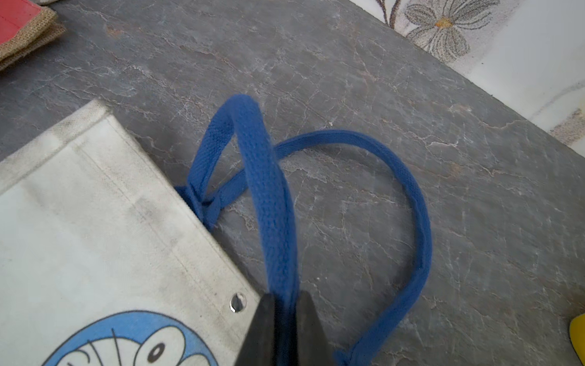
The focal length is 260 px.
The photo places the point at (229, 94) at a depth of 261 mm.
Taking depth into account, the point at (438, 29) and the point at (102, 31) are 421 mm apart.
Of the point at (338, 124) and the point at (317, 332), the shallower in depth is the point at (317, 332).
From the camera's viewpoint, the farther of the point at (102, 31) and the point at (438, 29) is the point at (438, 29).
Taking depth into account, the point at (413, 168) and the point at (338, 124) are 88 mm apart.
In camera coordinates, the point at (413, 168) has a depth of 279 mm.
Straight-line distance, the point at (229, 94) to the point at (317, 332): 232 mm.
